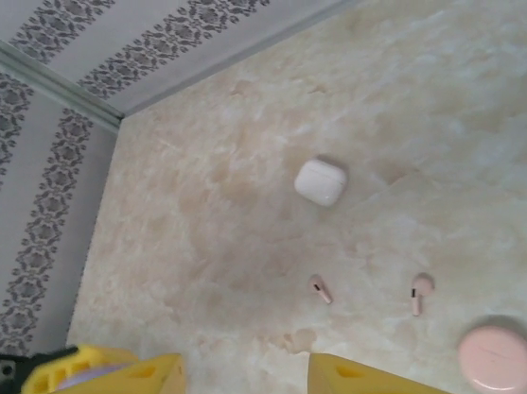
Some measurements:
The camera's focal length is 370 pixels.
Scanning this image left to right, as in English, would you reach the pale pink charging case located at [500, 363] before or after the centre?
after
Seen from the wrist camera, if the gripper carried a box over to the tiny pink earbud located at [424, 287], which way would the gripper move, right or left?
right
